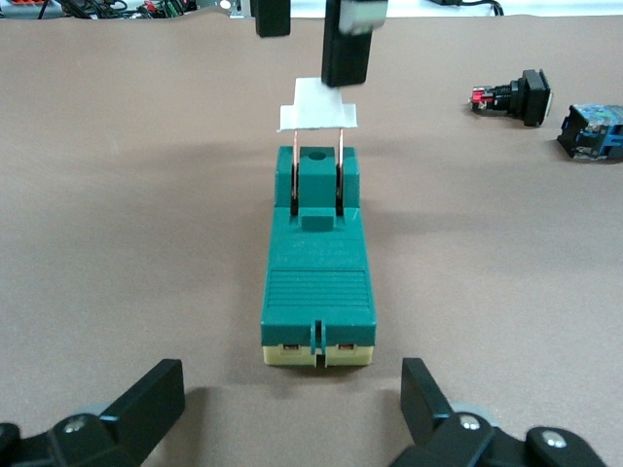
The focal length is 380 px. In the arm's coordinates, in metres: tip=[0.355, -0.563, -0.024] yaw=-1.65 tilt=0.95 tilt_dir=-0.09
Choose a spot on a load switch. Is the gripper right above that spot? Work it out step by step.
Load switch: at (316, 272)
Spot straight below the gripper: (290, 380)
Error right in the image: about 0.011 m
Error up in the image: about 0.025 m
Image right, in the arm's axes = (cos(yaw), sin(yaw)) = (cos(-1.65), sin(-1.65)) = (-0.079, -0.997)
Image up, in the arm's axes = (-sin(yaw), cos(yaw)) = (0.997, -0.079)
Move = error right * image right + error up * image up = 0.011 * (-0.079, -0.997) + 0.025 * (0.997, -0.079) = (0.024, -0.013) m
Goal = tip + move = (0.355, -0.563) + (0.024, -0.013) = (0.379, -0.576) m
Length of the move = sqrt(0.024^2 + (-0.013)^2) = 0.027 m
Lined up (within 0.02 m)? 0.027 >= 0.02, so no
